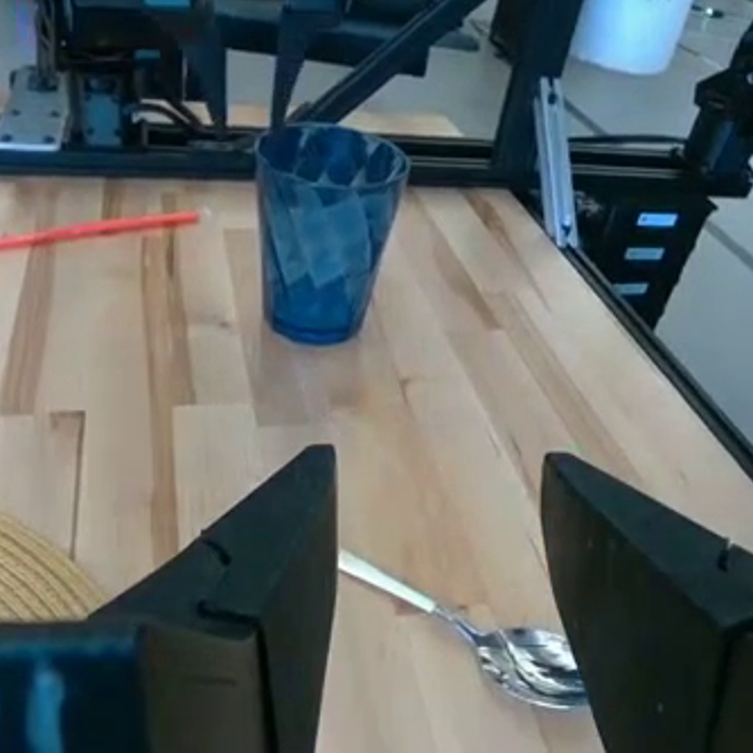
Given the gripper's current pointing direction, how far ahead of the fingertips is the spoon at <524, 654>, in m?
0.149

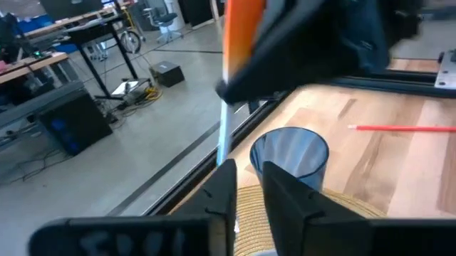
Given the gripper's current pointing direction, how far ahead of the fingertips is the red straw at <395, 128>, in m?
0.296

